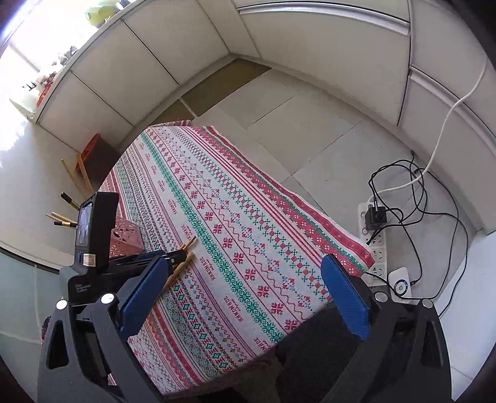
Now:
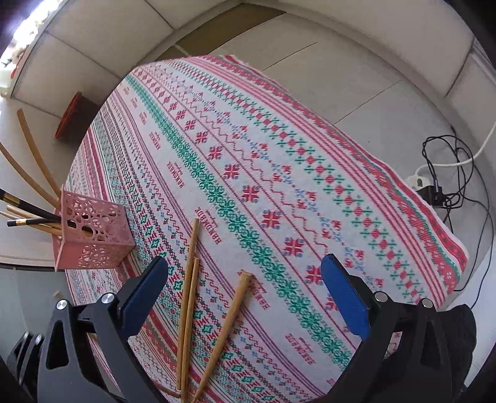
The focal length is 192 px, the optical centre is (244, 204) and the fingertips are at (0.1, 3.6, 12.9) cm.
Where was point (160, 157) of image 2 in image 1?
[164, 196]
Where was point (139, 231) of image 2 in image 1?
[150, 247]
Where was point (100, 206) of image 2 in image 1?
[121, 222]
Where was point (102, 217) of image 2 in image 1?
[124, 231]
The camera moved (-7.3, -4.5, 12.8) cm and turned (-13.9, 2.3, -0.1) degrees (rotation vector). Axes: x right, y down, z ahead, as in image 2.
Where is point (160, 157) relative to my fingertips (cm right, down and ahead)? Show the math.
Match in image 1: (164, 196)
Lens distortion: too large to triangulate
Depth ~ 21.5 cm
Right of the camera ~ -10.5 cm
Down from the camera ~ -5.9 cm
From the fingertips = (right, down, depth) - fingertips = (-10.5, -5.9, 21.5) - (0.1, 3.6, 12.9) = (-10.6, -9.5, 8.6) cm
Between the fingers? no
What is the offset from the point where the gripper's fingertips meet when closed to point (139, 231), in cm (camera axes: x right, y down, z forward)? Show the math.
Match in image 1: (150, 247)
Lens distortion: too large to triangulate
Depth ~ 21.1 cm
Right of the camera ~ -13.2 cm
Down from the camera ~ 3.3 cm
From the fingertips = (right, down, depth) - fingertips = (-13.2, 3.3, 21.1) - (0.1, 3.6, 12.9) = (-13.3, -0.3, 8.2) cm
Between the fingers? no
